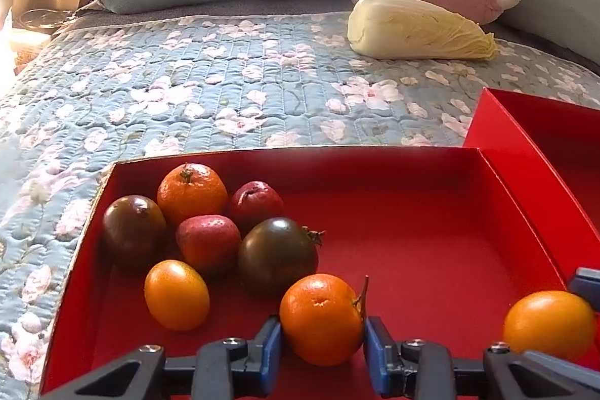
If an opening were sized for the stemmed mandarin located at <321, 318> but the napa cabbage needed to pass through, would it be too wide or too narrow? too narrow
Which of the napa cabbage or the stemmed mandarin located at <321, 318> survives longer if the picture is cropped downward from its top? the stemmed mandarin
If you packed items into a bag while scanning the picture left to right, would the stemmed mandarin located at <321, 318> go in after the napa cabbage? no
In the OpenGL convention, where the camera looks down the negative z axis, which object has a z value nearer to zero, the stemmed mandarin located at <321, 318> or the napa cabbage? the stemmed mandarin
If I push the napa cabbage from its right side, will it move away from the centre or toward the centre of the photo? toward the centre
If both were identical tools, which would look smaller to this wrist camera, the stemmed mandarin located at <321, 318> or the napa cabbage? the napa cabbage
